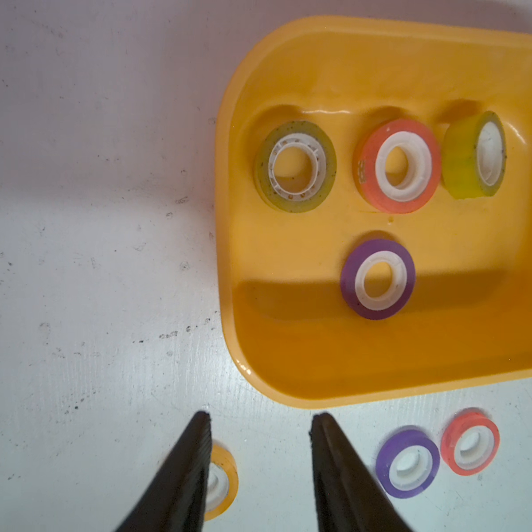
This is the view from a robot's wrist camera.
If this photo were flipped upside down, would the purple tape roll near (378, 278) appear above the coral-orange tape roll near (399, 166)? Yes
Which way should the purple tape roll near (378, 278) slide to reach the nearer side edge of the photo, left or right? Right
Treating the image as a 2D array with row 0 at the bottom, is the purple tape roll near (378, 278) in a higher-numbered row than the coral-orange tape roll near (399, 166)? No
